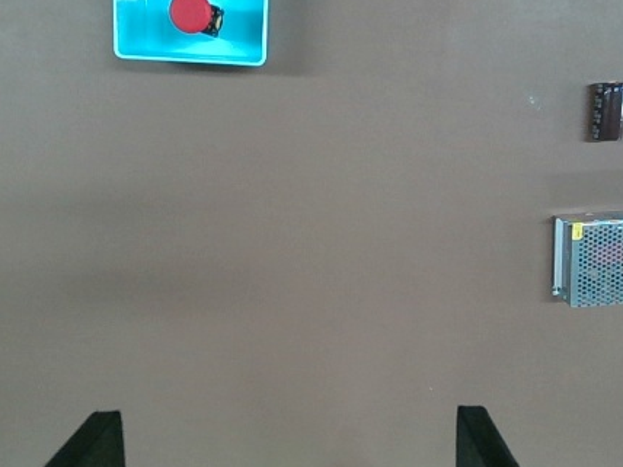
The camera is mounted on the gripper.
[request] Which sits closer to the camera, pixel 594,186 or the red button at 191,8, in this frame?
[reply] The red button at 191,8
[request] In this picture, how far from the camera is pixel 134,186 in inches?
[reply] 24.9 inches
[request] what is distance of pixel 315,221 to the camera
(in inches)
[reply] 25.2 inches
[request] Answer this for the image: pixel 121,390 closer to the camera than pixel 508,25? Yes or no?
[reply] No
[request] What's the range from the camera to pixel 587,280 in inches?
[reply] 24.2 inches
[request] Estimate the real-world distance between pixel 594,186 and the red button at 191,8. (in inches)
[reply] 18.5 inches
